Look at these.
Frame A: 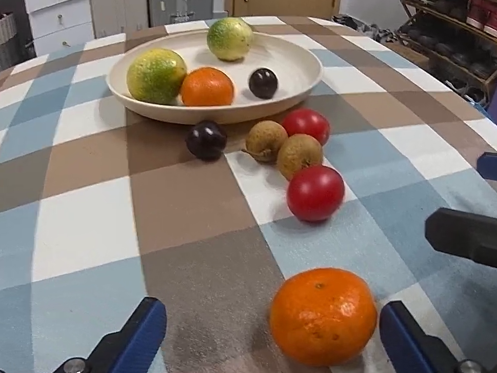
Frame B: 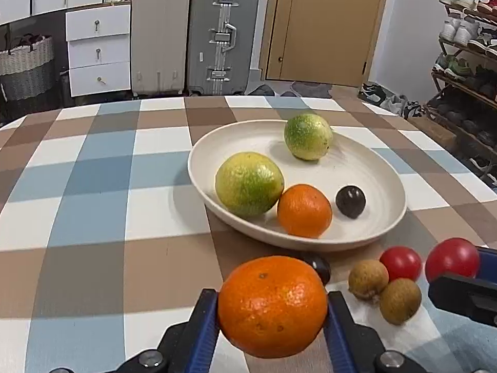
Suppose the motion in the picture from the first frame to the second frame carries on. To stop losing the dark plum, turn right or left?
right
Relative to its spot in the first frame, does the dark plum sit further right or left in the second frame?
right
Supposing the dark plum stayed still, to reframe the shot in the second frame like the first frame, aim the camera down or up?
down
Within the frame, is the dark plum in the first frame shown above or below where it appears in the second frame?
above
